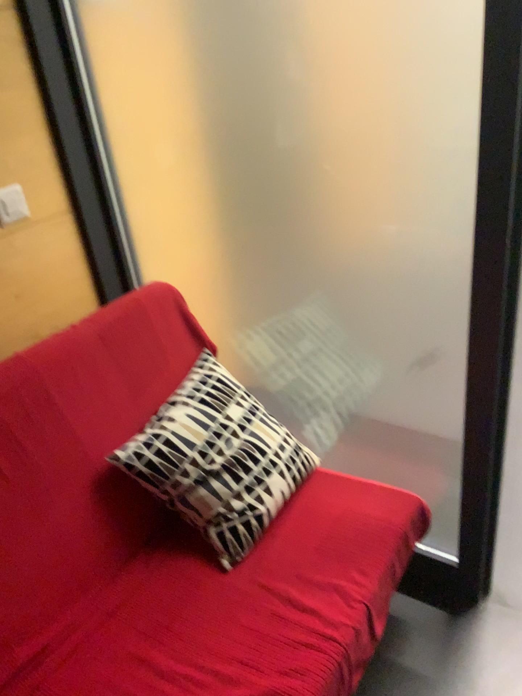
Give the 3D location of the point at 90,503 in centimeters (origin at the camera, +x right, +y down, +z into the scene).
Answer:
(-40, 38, 137)

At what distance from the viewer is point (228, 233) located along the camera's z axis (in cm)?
172

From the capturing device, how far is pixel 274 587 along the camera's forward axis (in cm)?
126

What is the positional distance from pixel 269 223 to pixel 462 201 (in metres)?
0.69

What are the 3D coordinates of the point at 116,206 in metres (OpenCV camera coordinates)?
(-0.43, -0.40, 1.75)

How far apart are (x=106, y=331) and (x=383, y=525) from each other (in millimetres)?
823

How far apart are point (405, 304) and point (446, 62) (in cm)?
76

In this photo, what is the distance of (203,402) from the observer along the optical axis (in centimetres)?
151

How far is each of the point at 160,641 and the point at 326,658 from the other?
34cm

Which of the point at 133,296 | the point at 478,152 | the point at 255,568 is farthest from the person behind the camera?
the point at 133,296

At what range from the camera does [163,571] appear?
136 cm

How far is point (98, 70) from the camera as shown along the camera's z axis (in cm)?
155

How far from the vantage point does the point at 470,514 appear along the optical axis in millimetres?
1453

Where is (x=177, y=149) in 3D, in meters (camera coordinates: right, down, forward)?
(-0.24, -0.55, 1.68)

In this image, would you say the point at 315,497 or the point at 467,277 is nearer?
the point at 467,277

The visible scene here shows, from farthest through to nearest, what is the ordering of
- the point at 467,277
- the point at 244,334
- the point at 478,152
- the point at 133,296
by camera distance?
the point at 244,334 → the point at 133,296 → the point at 467,277 → the point at 478,152

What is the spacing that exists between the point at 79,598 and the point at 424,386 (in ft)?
4.24

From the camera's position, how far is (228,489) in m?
1.40

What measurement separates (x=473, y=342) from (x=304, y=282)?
62 centimetres

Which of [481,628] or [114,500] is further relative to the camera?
[481,628]

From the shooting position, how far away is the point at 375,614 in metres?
1.35

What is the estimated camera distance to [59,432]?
1.31 meters

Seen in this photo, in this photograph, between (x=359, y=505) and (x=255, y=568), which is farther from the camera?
(x=359, y=505)
